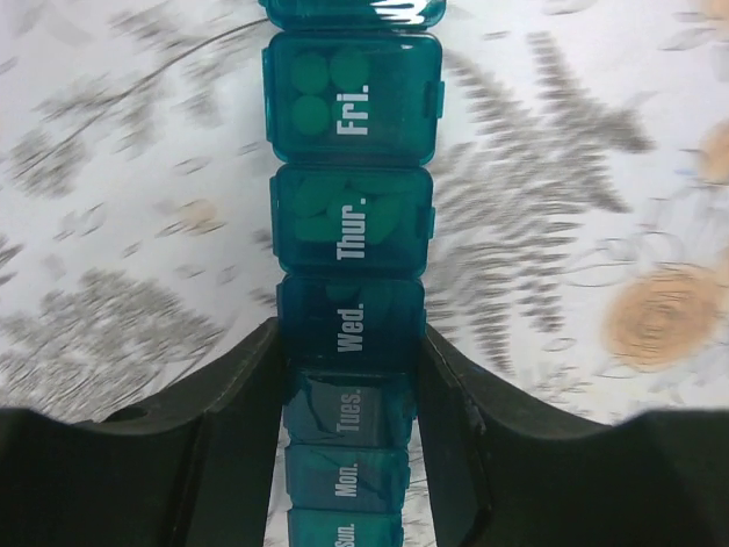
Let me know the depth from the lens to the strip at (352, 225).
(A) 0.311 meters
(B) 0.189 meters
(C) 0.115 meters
(C)
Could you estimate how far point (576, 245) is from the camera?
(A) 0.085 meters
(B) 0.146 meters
(B)
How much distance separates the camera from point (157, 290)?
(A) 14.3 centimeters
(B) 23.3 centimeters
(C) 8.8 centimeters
(A)
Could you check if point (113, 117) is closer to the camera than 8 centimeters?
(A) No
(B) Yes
(A)
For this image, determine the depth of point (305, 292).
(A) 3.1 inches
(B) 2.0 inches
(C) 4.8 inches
(C)
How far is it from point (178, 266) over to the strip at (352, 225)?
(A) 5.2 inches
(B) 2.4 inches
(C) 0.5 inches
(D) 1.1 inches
(B)
